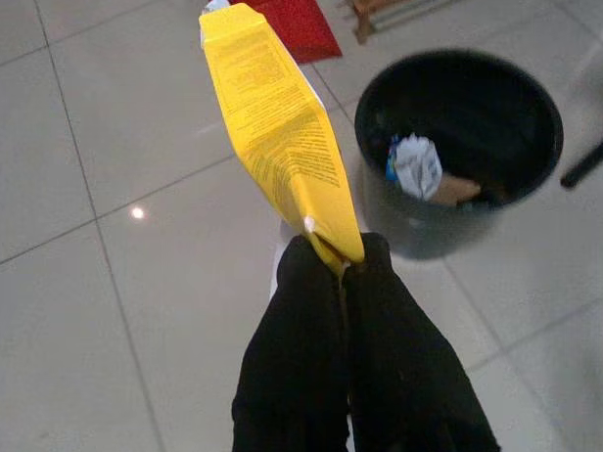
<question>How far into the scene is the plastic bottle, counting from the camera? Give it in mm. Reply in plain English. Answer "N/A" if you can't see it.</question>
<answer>N/A</answer>
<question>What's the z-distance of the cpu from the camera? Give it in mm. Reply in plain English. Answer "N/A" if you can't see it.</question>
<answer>N/A</answer>
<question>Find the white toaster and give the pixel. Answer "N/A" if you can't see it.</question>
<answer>N/A</answer>
